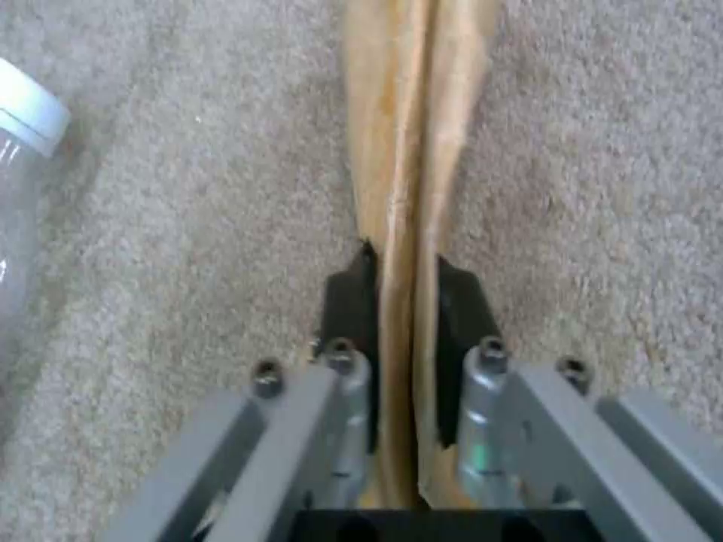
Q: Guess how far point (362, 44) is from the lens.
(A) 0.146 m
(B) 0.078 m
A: A
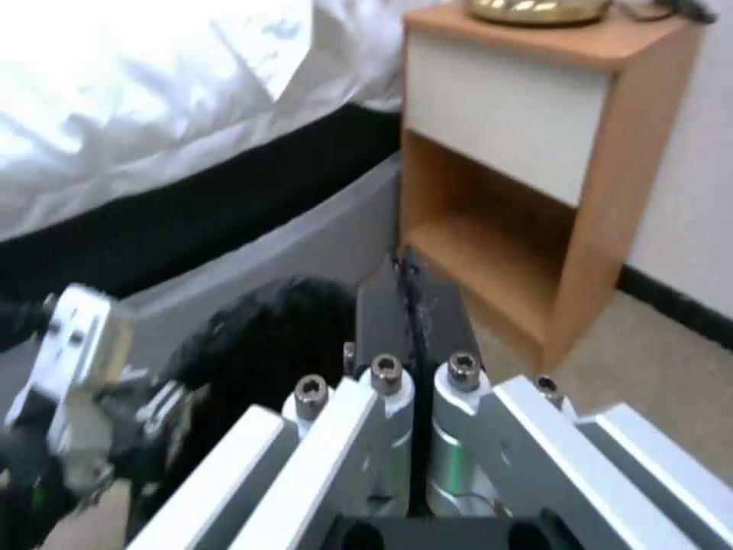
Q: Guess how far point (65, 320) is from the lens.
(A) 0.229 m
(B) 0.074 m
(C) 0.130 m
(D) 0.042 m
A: A
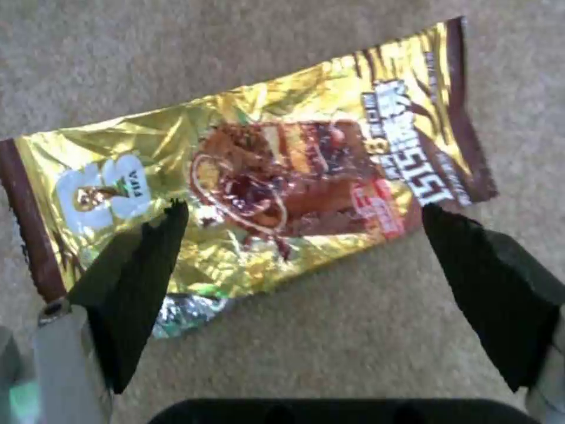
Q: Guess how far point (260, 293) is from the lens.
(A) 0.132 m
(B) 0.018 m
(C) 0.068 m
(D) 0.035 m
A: A
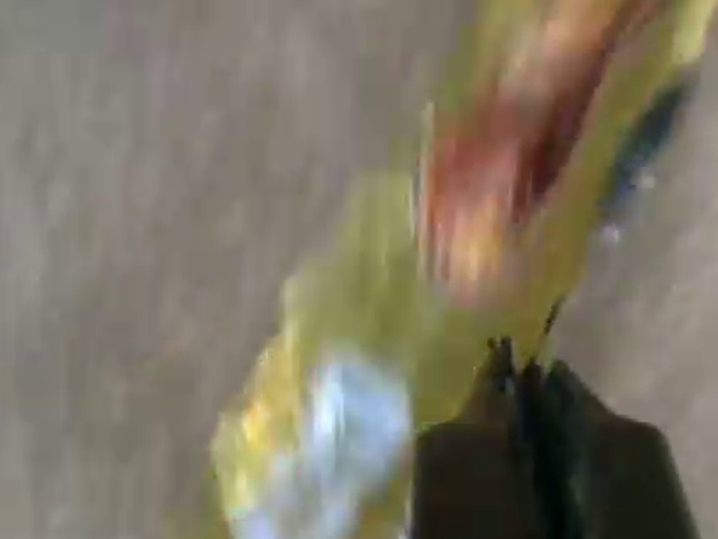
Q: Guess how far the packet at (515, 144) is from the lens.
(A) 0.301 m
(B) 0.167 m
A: B
